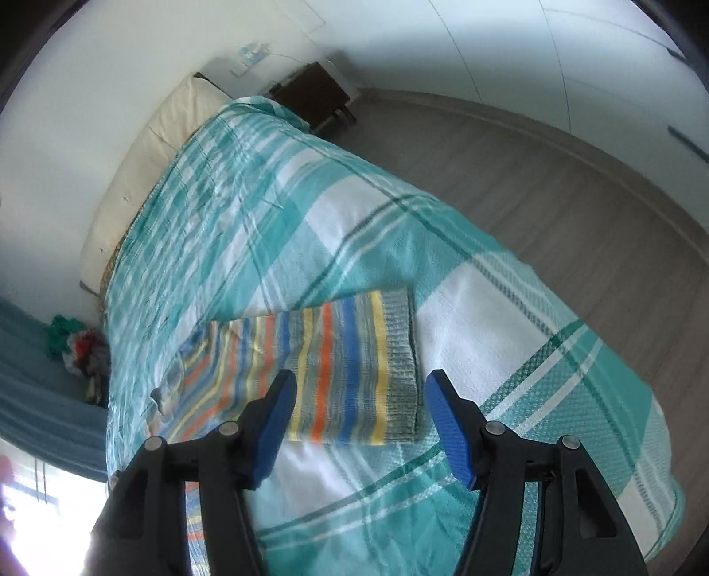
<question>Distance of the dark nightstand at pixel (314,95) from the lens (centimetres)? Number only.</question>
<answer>116.9</answer>
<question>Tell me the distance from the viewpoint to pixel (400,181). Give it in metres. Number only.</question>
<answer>0.251</answer>
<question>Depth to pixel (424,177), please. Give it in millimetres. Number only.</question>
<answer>881</answer>
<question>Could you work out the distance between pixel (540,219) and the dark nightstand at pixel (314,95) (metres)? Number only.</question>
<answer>1.309</answer>
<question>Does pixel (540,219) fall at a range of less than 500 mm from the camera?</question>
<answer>no</answer>
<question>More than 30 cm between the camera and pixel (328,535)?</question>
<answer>no</answer>
